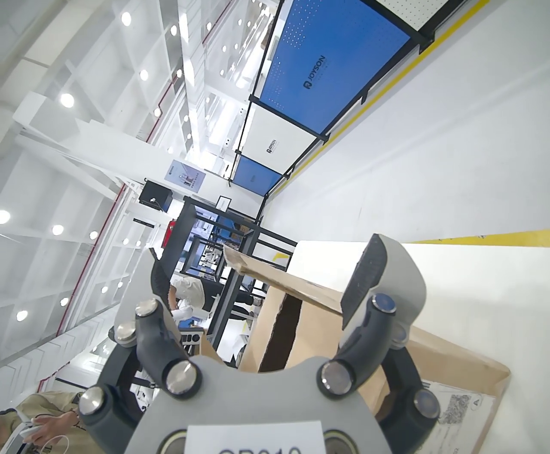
Could you estimate how far the surface at (406, 33) is from the camera?
A) 141 cm
B) 473 cm
C) 867 cm
D) 258 cm
A
Tell me how far into the scene the surface at (355, 45) sits, measured from the camera.
A) 324 cm
B) 163 cm
B
Check: the surface at (473, 273) nearer than 40 cm to camera?
A) No
B) Yes
B
